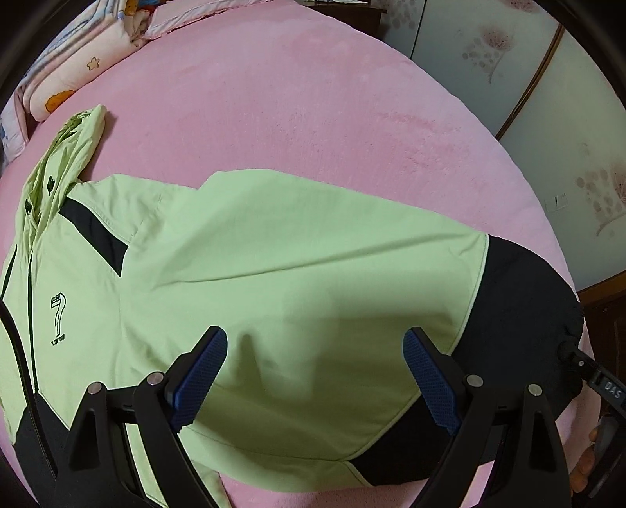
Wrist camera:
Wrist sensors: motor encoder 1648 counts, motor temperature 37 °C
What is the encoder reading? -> 1648 counts
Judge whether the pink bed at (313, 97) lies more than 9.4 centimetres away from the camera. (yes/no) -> yes
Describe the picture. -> A light green and black jacket with a high collar lies spread out on a pink bed, with folded bedding behind it and the gripper's two fingers in front.
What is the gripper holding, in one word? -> Nothing
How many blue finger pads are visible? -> There are two blue finger pads.
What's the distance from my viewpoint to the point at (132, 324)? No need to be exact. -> 13 centimetres
